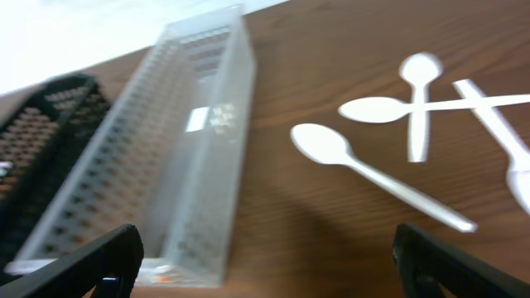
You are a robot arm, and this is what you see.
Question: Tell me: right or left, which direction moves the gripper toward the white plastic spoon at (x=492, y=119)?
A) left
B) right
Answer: B)

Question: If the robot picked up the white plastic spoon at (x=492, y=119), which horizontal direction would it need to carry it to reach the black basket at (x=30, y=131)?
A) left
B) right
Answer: A)

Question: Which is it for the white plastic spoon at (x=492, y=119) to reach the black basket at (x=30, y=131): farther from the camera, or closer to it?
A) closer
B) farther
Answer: B)

